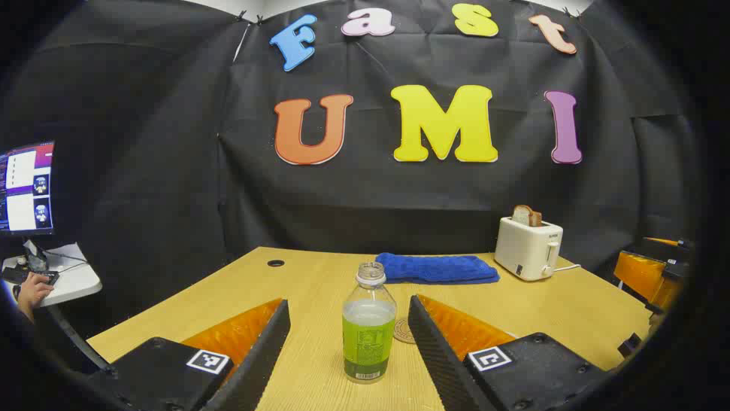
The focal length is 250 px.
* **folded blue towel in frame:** yep
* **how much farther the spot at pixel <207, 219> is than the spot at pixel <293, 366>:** 49.2 cm
